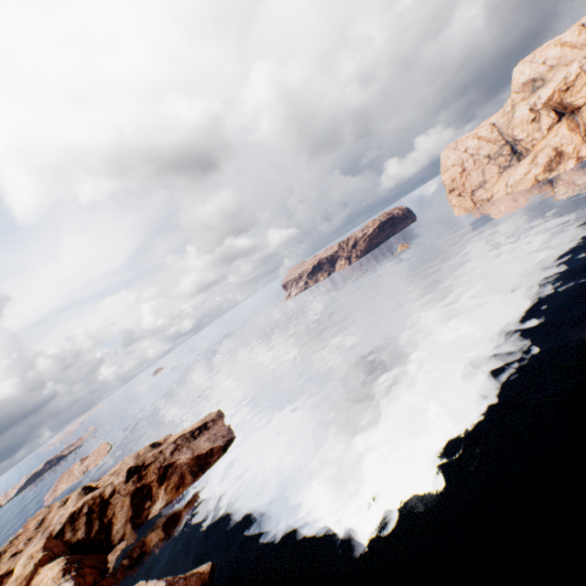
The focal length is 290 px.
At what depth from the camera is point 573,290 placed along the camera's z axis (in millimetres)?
44281

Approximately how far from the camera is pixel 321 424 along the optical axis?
5203cm

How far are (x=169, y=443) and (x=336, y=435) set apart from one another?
43174 millimetres

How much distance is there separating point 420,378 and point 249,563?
34.2m

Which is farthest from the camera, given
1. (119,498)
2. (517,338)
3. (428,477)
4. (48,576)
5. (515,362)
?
(119,498)

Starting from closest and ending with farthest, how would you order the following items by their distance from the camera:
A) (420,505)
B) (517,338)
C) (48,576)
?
1. (420,505)
2. (517,338)
3. (48,576)

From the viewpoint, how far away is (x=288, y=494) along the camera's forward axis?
137 feet

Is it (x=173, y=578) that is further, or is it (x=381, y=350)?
(x=381, y=350)

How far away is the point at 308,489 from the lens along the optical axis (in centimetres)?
4059

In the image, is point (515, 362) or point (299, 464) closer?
point (515, 362)

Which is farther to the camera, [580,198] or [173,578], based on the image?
[580,198]

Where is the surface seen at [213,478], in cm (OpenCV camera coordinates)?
(-1552, 3633, 5741)

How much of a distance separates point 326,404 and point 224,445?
2555cm

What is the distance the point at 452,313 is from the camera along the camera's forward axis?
59.0 meters

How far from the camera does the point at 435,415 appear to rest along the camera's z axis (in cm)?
3894

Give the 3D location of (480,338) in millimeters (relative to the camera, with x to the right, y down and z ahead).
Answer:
(30236, 7319, 47312)

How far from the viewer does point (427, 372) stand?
1875 inches

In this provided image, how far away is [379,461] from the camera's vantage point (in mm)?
37594

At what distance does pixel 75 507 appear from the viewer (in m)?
58.5

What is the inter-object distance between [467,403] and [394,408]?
10.5 metres

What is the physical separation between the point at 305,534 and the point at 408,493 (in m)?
13.4

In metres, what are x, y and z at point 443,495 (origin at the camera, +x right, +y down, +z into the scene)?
(15.09, 20.32, 29.36)

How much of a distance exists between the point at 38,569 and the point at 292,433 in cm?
4663
